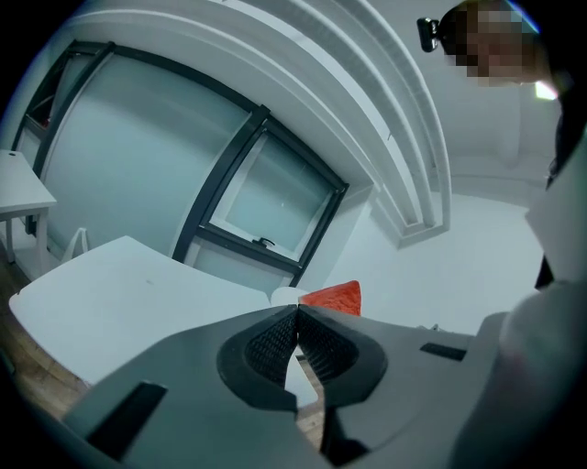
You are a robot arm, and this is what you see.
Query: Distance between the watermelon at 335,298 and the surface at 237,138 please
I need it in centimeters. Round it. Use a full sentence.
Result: Between the watermelon at 335,298 and the surface at 237,138, the distance is 95cm.
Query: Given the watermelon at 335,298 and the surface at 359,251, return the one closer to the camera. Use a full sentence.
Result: Measured from the camera, the closer of the watermelon at 335,298 and the surface at 359,251 is the watermelon at 335,298.
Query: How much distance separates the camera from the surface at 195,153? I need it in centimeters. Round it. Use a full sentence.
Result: In this image, the depth of the surface at 195,153 is roughly 68cm.
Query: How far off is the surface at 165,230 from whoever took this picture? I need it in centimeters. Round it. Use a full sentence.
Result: The surface at 165,230 is at a depth of 69cm.
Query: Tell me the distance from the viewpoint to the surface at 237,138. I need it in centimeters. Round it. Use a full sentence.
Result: The z-distance from the camera to the surface at 237,138 is 70cm.
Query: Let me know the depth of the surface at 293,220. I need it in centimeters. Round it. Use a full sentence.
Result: From where the picture was taken, the surface at 293,220 is about 111cm away.
